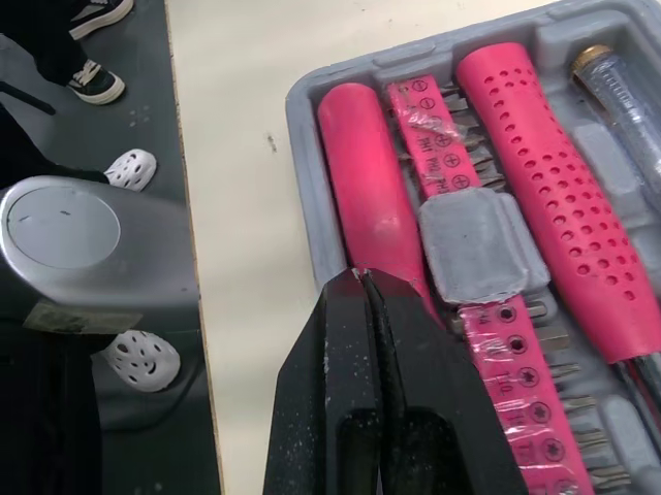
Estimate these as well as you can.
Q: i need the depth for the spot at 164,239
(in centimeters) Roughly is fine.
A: 26 cm
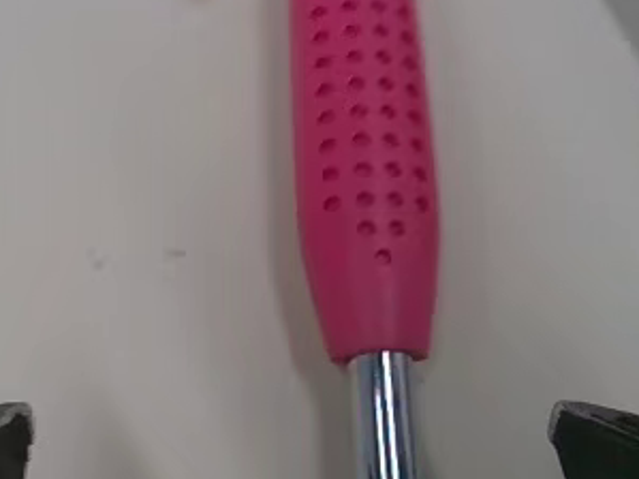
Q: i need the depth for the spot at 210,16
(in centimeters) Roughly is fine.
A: 15 cm
